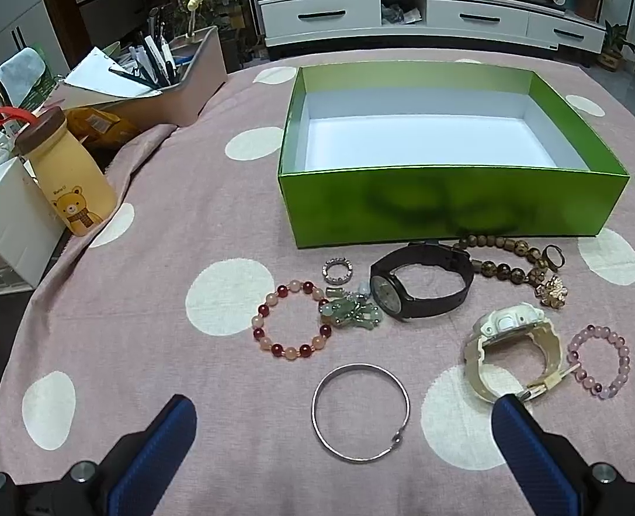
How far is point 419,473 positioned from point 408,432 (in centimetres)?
2.6

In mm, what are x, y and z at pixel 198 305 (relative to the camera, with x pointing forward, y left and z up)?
(263, 92, -35)

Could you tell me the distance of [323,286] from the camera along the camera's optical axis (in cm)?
26.0

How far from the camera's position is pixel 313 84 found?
370 millimetres

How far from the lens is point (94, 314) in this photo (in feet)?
0.894

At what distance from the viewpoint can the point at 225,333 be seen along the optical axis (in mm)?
245

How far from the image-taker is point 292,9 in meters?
1.490

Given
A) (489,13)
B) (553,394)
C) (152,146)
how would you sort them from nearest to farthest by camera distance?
(553,394)
(152,146)
(489,13)

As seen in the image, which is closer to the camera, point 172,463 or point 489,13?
point 172,463

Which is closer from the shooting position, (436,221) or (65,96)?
(436,221)

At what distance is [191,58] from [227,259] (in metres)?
0.382

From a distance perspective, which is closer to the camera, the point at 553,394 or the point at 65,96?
the point at 553,394

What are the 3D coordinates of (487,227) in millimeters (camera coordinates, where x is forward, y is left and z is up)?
(258, -132, 26)

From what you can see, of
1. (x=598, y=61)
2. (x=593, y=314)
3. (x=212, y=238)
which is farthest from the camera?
(x=598, y=61)

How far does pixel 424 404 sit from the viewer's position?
19.6 centimetres

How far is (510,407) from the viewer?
8.9 cm

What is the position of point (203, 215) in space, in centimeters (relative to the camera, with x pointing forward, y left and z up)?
(32.8, 10.8, 4.2)

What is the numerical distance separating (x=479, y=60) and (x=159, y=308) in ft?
2.024

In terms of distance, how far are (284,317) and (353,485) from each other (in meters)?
0.122

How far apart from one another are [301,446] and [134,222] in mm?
278

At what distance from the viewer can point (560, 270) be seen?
0.240m

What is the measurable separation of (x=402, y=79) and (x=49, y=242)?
0.443 metres

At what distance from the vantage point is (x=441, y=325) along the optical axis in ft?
0.746
